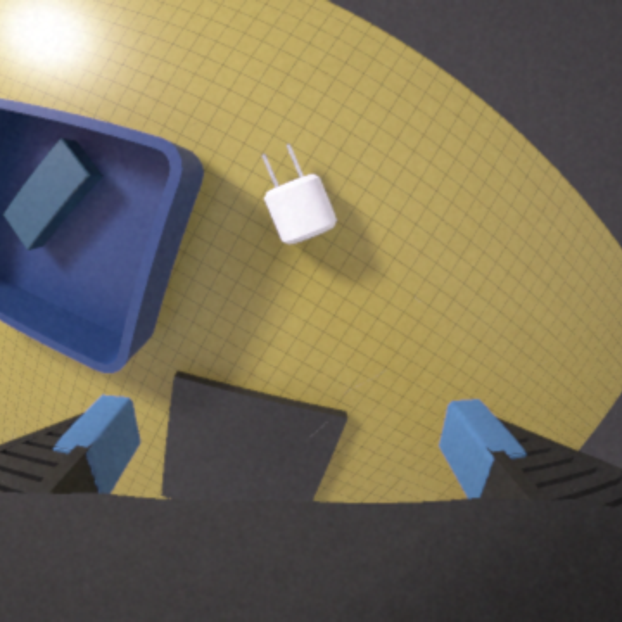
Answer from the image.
* **forward distance from fingertips along the approach axis to the block at [52, 192] (centimeters):** 10.0
* **hand-frame displacement to the tile at [244, 443] (centimeters; count right and down and forward as positive):** [-2.9, +8.9, +11.7]
* **fingertip-to-charger distance (centimeters):** 10.8
* **the tray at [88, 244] left/right from fingers (centimeters; use signs: + is right):** -11.7
